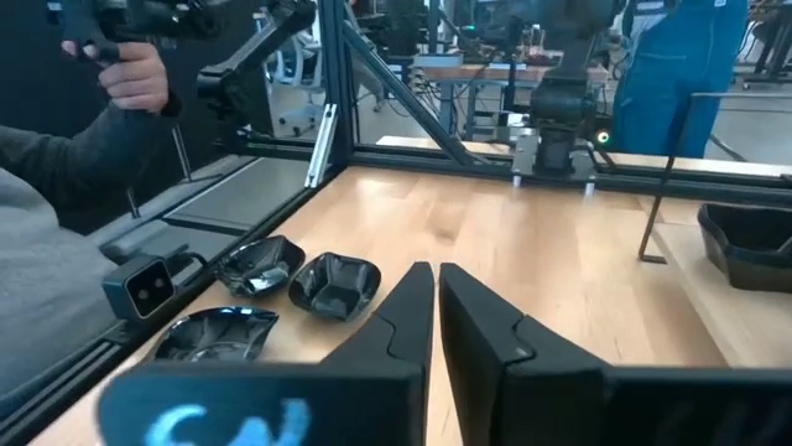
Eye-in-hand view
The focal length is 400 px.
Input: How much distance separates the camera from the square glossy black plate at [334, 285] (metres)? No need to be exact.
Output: 0.39
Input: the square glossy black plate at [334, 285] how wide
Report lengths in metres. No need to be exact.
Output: 0.08
